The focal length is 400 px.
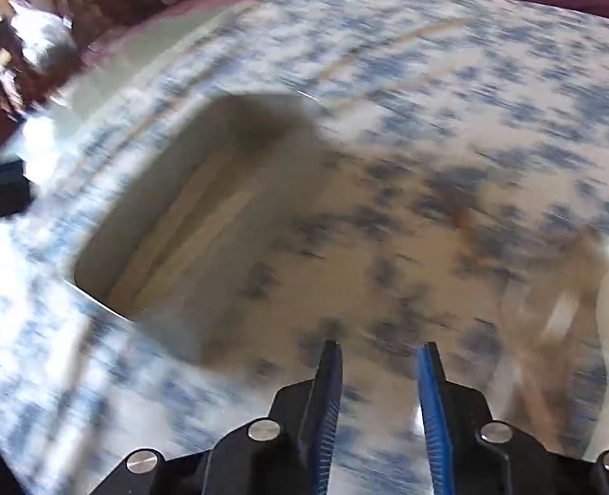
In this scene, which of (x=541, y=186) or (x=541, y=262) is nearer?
(x=541, y=262)

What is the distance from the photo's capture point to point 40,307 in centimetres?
32.6

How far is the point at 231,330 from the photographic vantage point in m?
0.25

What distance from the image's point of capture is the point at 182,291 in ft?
0.68

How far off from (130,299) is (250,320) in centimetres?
11.0

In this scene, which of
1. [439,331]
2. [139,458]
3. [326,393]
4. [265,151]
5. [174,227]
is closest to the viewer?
[139,458]

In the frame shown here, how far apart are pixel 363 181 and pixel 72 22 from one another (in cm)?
180.6

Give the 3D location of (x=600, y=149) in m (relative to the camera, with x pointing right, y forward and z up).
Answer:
(0.236, 0.256, 0.083)

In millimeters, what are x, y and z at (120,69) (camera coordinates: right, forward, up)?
(-395, 712, 360)

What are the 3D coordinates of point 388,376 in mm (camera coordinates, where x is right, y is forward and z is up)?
(44, 204, -69)

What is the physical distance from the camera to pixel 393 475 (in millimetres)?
171

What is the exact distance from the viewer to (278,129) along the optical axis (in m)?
0.34

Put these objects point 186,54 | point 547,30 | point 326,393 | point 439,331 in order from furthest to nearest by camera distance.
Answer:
1. point 186,54
2. point 547,30
3. point 439,331
4. point 326,393

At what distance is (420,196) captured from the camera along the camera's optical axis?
0.905 ft

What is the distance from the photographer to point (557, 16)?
1.386 feet

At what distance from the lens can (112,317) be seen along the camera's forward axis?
0.29 meters

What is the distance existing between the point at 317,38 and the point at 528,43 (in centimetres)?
27.7

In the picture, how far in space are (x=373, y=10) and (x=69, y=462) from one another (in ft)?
2.15

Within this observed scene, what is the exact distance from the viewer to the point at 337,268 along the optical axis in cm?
25.8

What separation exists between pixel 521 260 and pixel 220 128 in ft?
0.91

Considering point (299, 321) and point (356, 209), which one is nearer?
point (299, 321)

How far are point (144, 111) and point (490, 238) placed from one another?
472 mm

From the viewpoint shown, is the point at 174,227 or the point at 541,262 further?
the point at 174,227
